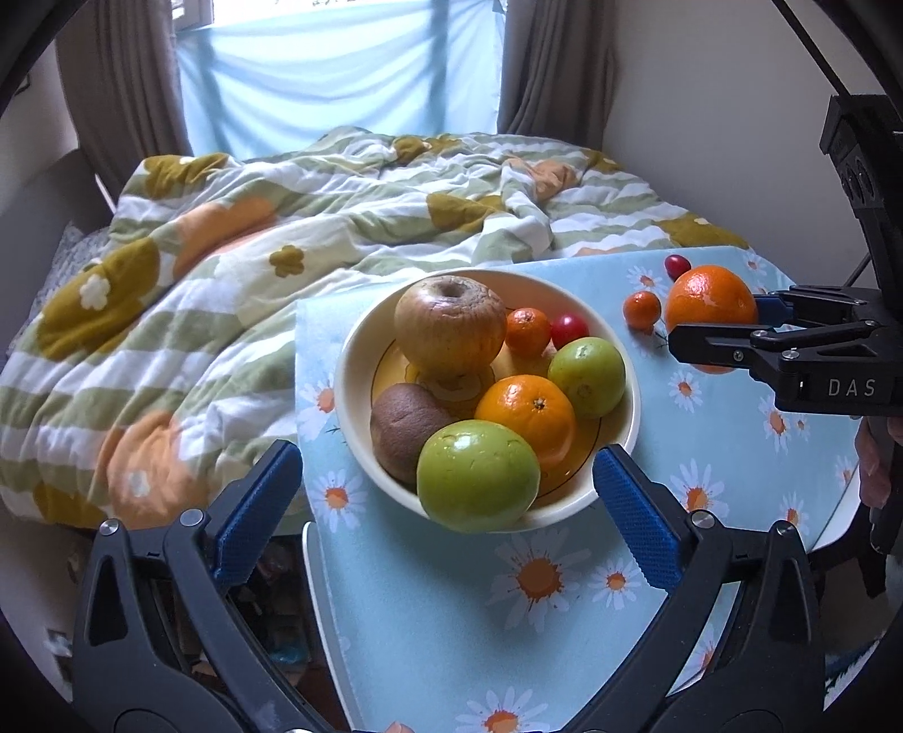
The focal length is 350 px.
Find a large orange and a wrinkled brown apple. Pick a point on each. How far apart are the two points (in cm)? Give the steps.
Large orange: at (525, 403), depth ≈ 17.9 cm
Wrinkled brown apple: at (450, 319), depth ≈ 19.9 cm
Difference in the image plane ≈ 6.0 cm
Depth difference = 19.9 − 17.9 = 2.0 cm
Straight-line distance = √(difference in the image plane² + depth difference²) = √(6.0² + 2.0²) = 6.3 cm
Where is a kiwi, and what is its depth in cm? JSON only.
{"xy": [406, 413], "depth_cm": 18.6}
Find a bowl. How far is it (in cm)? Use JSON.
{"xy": [371, 362], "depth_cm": 24.2}
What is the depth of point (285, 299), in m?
0.564
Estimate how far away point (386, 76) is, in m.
1.062
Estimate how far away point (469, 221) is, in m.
0.685
